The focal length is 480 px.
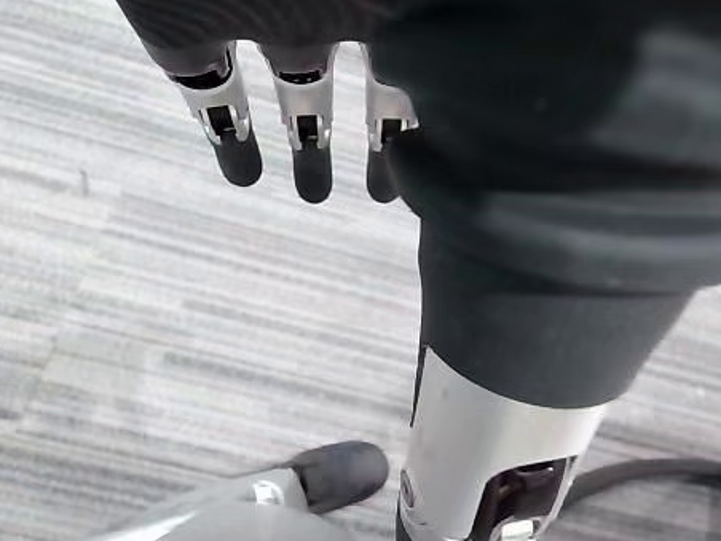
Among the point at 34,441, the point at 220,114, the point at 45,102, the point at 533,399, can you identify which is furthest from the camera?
the point at 45,102

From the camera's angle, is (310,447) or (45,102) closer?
(310,447)

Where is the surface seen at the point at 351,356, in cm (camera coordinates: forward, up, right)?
(57.7, -10.5, -1.0)

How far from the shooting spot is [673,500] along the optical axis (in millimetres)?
571

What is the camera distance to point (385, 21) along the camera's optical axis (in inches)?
2.69

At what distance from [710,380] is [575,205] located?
2.553 feet

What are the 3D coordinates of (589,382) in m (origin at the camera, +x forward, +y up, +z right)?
(0.070, -0.017, 0.034)

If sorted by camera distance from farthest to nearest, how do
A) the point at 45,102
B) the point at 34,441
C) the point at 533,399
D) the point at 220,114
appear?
1. the point at 45,102
2. the point at 34,441
3. the point at 220,114
4. the point at 533,399

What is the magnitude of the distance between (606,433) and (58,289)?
2.233ft

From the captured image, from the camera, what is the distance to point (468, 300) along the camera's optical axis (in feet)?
0.230

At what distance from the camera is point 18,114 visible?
24.80 inches

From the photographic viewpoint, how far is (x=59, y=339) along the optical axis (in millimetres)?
524

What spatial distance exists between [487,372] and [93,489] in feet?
1.737

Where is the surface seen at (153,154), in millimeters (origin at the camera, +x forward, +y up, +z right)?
(642, 149, -267)

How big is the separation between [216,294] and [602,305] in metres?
0.554

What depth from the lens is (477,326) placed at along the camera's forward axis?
0.231ft

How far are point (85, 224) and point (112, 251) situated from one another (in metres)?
0.048

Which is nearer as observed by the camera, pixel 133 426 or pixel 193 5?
pixel 193 5

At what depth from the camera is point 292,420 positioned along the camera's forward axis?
0.532m

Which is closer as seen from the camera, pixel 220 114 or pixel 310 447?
pixel 220 114

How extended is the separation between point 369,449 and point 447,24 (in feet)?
1.709

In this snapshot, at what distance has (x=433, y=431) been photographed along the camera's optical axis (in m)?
0.086

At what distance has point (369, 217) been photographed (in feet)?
2.188
